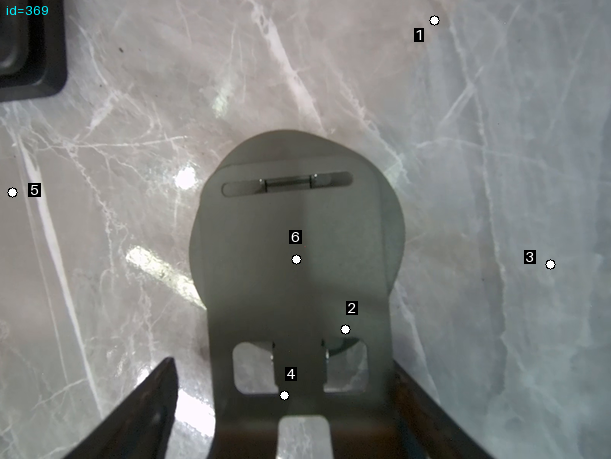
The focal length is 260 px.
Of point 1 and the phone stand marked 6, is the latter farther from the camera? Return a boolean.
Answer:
false
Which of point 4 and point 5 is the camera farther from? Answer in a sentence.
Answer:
I think point 5.
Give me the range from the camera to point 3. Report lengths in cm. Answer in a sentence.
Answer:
It's 10.9cm away.
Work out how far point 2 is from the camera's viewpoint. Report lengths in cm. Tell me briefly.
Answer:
Around 8.3cm.
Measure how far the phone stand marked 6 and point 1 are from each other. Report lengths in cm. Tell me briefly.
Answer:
approx 10.5cm
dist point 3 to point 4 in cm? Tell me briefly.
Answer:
Around 10.9cm.
